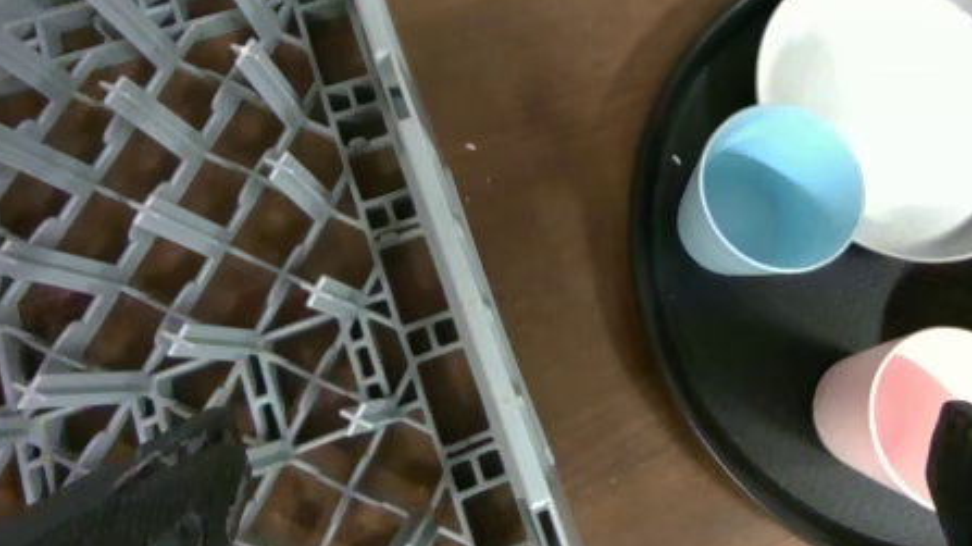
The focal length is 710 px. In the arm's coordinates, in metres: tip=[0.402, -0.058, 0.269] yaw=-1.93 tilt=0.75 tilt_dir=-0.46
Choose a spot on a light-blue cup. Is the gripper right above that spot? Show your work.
Light-blue cup: at (773, 196)
Going straight down, the gripper lands at: (539, 413)
Error right in the picture ≈ 0.118 m
Error up in the picture ≈ 0.109 m
Picture right, in the arm's axes = (cos(yaw), sin(yaw)) = (cos(-1.93), sin(-1.93)) = (-0.352, -0.936)
Picture up, in the arm's axes = (-sin(yaw), cos(yaw)) = (0.936, -0.352)
Move = error right * picture right + error up * picture up = 0.118 * (-0.352, -0.936) + 0.109 * (0.936, -0.352) = (0.060, -0.149) m
New position = tip + move = (0.402, -0.058) + (0.060, -0.149) = (0.462, -0.207) m
Length of the move = sqrt(0.060^2 + (-0.149)^2) = 0.161 m
Lined up (within 0.02 m)? 0.161 >= 0.02, so no
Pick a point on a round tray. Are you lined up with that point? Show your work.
Round tray: at (749, 333)
Going straight down, the gripper lands at: (539, 413)
Error right in the picture ≈ 0.111 m
Error up in the picture ≈ 0.042 m
Picture right, in the arm's axes = (cos(yaw), sin(yaw)) = (cos(-1.93), sin(-1.93)) = (-0.352, -0.936)
Picture up, in the arm's axes = (-sin(yaw), cos(yaw)) = (0.936, -0.352)
Move = error right * picture right + error up * picture up = 0.111 * (-0.352, -0.936) + 0.042 * (0.936, -0.352) = (0.000, -0.119) m
New position = tip + move = (0.402, -0.058) + (0.000, -0.119) = (0.402, -0.177) m
Length of the move = sqrt(0.000^2 + (-0.119)^2) = 0.119 m
Lined up (within 0.02 m)? 0.119 >= 0.02, so no
